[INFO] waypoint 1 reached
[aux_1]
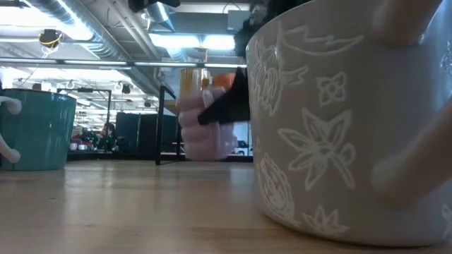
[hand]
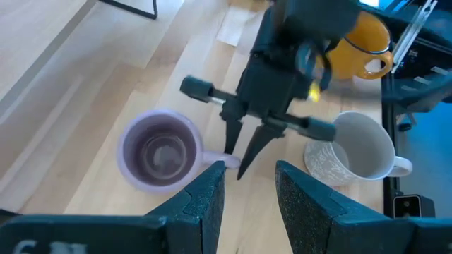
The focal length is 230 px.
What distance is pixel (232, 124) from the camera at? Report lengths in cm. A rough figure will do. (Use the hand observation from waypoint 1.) The camera depth at pixel (232, 124) is 27 cm.
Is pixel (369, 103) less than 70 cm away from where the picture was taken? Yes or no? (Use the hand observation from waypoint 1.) yes
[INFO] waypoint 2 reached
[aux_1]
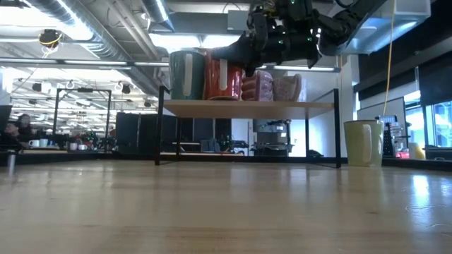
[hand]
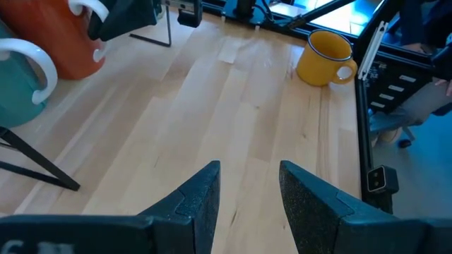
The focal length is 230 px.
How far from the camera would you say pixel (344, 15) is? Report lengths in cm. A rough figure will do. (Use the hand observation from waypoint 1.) The range from the camera to pixel (344, 15) is 19 cm.
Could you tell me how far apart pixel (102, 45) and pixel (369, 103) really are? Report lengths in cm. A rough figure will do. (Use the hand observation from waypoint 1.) Measured in 3D, the distance from pixel (102, 45) to pixel (369, 103) is 54 cm.
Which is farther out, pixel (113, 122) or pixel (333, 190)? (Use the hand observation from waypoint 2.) From the camera's viewpoint, the farther of pixel (113, 122) and pixel (333, 190) is pixel (113, 122).
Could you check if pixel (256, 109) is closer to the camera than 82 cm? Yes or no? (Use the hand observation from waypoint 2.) yes
